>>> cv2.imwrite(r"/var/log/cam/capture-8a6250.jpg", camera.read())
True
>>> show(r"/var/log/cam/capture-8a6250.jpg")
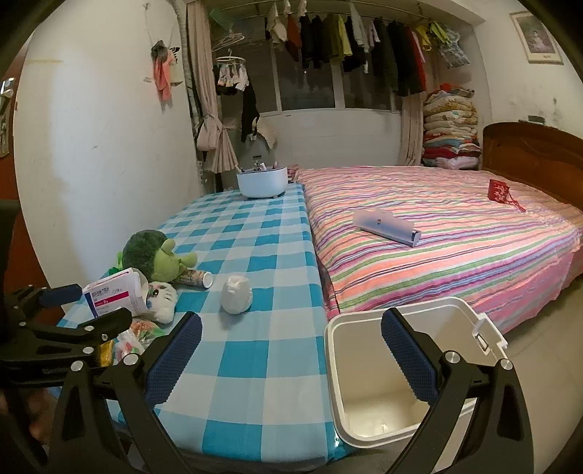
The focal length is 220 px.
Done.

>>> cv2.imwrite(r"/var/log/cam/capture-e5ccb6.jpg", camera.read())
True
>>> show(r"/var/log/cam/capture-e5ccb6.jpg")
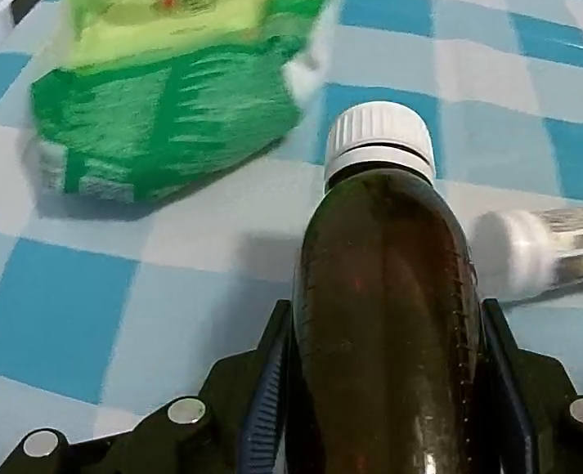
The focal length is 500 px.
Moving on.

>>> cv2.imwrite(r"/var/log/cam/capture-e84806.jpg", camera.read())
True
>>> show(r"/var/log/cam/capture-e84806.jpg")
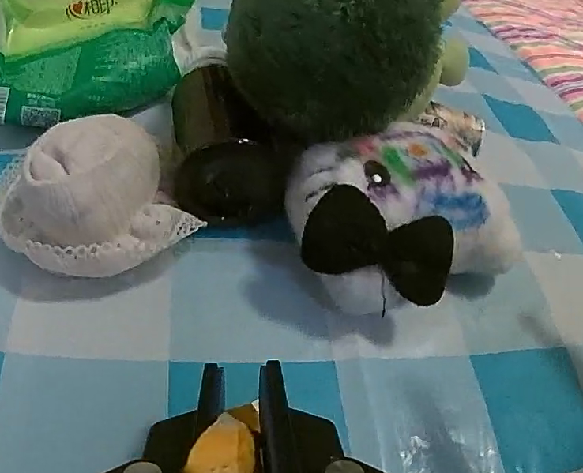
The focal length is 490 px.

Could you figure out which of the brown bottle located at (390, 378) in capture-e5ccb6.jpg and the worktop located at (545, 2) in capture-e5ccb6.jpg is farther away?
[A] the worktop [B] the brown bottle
A
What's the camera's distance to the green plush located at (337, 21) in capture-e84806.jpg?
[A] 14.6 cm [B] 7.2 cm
A
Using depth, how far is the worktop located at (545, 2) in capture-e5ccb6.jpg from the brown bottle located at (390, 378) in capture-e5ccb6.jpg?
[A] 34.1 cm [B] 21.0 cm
A
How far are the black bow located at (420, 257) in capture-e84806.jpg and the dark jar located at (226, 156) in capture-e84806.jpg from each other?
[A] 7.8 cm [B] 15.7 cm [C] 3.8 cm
A
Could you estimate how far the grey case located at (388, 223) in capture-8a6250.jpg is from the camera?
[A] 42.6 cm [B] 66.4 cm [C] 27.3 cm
A
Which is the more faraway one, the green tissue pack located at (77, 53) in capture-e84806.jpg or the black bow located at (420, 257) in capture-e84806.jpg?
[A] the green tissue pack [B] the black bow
A
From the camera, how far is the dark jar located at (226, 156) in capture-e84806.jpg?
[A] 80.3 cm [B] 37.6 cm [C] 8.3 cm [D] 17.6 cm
D
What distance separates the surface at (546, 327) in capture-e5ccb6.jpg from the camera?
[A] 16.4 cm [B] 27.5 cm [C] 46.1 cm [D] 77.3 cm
A
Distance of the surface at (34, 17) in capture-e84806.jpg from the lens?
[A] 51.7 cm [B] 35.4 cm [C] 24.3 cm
C
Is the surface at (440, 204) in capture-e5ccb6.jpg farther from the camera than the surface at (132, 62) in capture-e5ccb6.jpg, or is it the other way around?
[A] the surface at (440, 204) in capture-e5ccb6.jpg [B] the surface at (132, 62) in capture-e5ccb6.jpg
B
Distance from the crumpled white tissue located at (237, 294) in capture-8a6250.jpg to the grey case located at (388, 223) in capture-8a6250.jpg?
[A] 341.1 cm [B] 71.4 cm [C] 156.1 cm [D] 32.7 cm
D
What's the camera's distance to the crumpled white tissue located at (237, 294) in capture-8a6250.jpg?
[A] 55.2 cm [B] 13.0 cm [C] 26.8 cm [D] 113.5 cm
C
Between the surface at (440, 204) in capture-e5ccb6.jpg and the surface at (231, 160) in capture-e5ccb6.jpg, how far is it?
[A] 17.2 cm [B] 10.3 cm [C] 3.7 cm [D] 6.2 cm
B
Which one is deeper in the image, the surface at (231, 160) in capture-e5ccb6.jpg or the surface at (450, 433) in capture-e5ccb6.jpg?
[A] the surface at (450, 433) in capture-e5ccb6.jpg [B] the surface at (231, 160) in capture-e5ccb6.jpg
B
